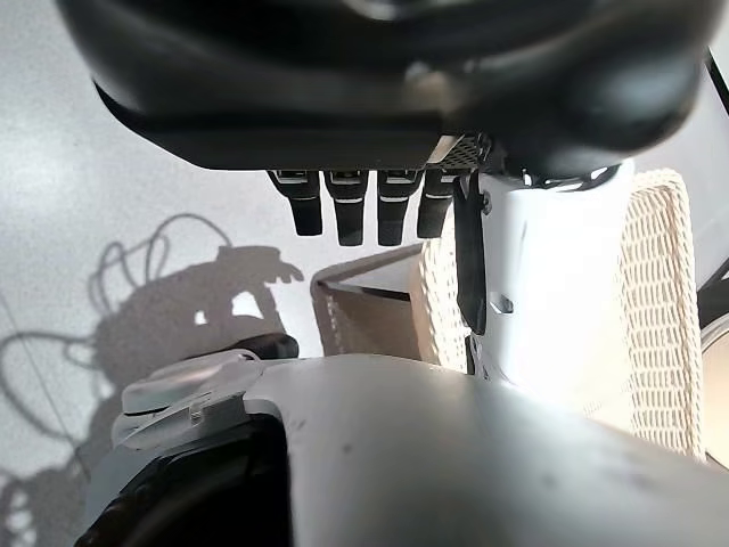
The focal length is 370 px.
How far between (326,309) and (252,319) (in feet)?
0.379

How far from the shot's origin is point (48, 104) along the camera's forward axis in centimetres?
48.9

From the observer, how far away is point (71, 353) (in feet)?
1.577

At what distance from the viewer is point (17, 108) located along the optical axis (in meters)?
0.476

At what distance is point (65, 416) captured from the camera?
0.475 meters

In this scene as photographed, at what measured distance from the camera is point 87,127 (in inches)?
19.84

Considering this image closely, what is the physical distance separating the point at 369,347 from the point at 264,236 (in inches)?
9.82

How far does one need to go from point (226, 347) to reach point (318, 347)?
138 millimetres

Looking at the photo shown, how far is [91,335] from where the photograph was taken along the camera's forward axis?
0.490m

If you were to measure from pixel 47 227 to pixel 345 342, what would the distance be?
0.437 m

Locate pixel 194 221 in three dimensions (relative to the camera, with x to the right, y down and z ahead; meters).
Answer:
(-0.265, -0.066, 0.545)

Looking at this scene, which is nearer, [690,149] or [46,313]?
[46,313]

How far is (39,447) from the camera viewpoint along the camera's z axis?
46.3cm

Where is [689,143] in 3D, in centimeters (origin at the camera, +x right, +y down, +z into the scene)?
(67.2, -26.4, 78.6)

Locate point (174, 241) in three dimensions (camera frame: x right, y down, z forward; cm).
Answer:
(-28.8, -3.7, 53.4)

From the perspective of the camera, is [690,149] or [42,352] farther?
[690,149]

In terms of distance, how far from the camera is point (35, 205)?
47.7 centimetres

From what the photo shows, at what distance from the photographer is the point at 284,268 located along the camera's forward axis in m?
0.586

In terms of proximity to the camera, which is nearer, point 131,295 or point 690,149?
point 131,295

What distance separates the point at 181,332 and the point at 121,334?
7.3 centimetres

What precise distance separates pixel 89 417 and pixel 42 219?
26.5 centimetres
